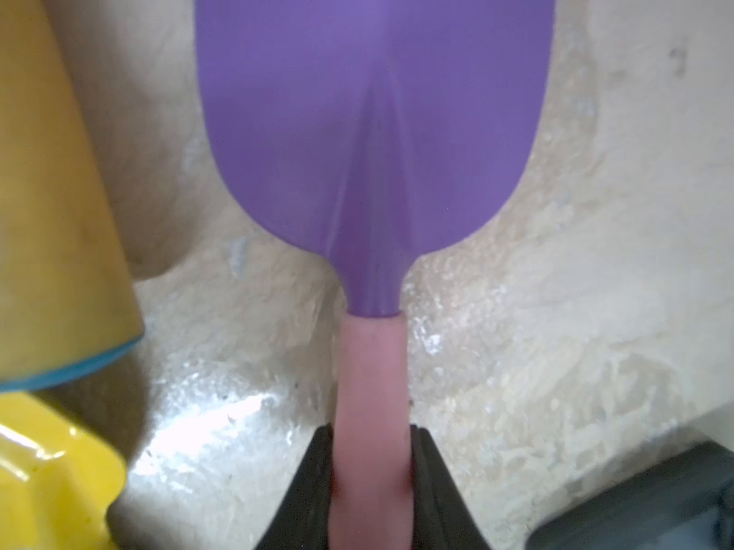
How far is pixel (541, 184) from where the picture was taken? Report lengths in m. 0.095 m
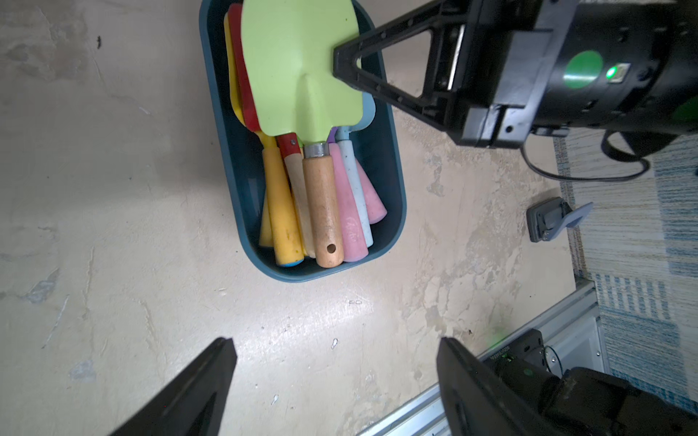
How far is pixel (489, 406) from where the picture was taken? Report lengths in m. 0.065 m
